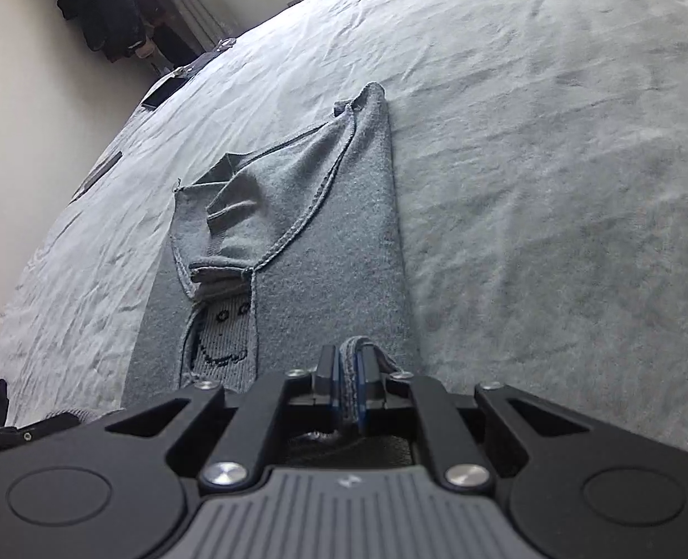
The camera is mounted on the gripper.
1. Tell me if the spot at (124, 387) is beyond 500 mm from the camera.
no
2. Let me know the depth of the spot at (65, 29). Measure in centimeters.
It's roughly 165.7 cm from the lens.
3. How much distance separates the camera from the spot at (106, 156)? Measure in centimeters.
115.9 cm from the camera.
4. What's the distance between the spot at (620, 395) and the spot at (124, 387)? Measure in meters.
Roughly 0.347 m in a straight line.
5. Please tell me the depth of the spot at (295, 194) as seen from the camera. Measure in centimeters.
About 33.9 cm from the camera.
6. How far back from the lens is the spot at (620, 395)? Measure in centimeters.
It's about 14.6 cm away.
